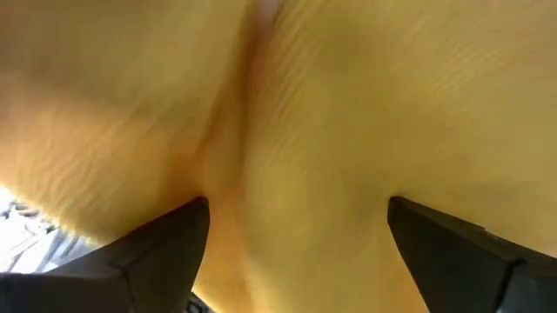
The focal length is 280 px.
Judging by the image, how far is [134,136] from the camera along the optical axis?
81 millimetres

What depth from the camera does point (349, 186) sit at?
107 millimetres

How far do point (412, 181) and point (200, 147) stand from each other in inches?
3.21

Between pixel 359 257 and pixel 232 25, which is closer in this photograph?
pixel 232 25

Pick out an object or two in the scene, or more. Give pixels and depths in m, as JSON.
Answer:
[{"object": "cloth", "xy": [296, 130], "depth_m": 0.095}]

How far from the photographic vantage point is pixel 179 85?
81 millimetres

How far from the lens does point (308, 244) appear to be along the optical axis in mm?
113

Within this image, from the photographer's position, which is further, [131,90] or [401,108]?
[401,108]

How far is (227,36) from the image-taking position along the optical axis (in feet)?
0.270

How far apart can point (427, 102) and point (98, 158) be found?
0.353 ft

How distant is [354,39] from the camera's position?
89mm

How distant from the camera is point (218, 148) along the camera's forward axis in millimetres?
99

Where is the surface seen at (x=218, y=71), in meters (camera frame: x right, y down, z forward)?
(-0.019, -0.027, 0.086)

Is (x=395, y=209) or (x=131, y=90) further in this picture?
(x=395, y=209)

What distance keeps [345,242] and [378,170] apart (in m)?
0.032

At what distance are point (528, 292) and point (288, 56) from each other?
81 millimetres

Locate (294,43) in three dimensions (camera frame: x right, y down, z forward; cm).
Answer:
(0.4, -3.5, 8.6)

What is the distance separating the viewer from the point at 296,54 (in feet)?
0.285
